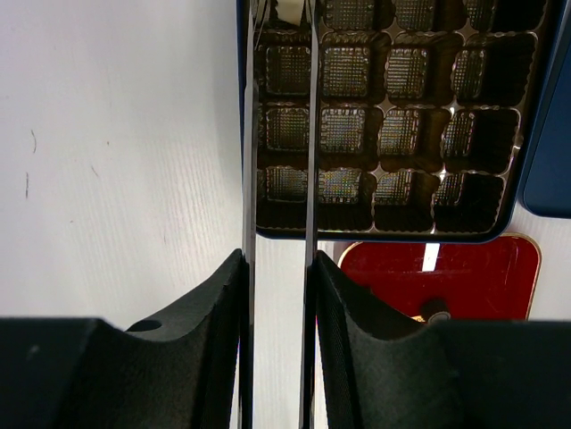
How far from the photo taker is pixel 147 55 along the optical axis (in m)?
0.26

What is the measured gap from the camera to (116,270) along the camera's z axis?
0.33 m

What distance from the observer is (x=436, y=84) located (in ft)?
0.73

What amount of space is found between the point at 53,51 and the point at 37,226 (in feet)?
0.50

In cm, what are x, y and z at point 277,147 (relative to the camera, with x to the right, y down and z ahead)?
(-0.7, -5.3, 27.0)

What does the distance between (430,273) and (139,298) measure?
27.6 centimetres

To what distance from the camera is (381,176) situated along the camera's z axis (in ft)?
0.77

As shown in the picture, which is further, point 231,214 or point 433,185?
point 231,214

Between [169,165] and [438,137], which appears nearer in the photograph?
[438,137]

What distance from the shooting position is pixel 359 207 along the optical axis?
0.27 m

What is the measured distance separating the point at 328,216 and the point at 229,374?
17.8 cm

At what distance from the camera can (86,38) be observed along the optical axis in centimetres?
26.1

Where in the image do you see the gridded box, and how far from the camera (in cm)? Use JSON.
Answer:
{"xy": [410, 125], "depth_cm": 23.6}

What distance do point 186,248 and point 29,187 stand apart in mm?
146

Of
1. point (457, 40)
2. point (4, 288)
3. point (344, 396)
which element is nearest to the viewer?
point (344, 396)

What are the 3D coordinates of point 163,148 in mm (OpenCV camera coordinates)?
(-101, -56, 287)

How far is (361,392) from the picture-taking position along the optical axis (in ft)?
0.21

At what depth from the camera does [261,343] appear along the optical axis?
0.35 meters
